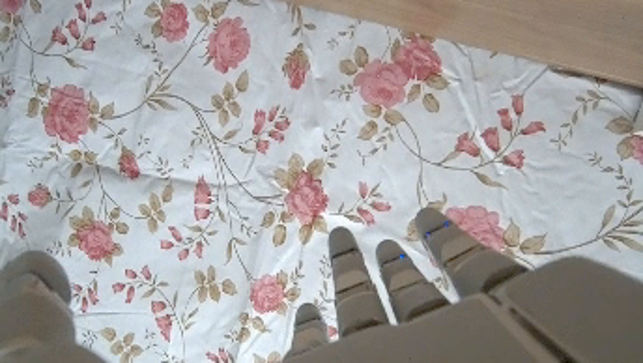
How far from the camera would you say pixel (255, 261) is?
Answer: 0.543 m
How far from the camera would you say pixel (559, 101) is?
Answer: 0.478 m
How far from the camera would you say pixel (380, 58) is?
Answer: 0.513 m
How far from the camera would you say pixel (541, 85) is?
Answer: 0.482 m
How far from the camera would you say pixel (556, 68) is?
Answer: 0.482 m
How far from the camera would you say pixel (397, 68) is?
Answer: 0.509 m
